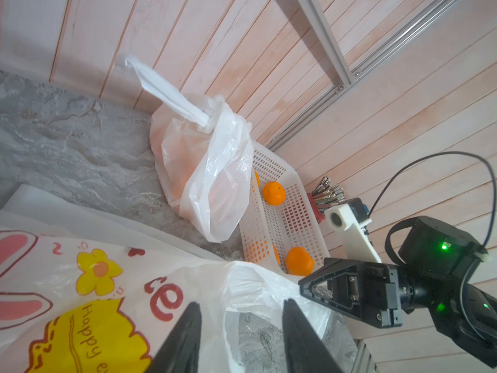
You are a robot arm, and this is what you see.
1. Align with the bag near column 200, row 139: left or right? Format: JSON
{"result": "left"}
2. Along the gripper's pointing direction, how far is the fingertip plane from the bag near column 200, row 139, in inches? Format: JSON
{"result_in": 10.5}
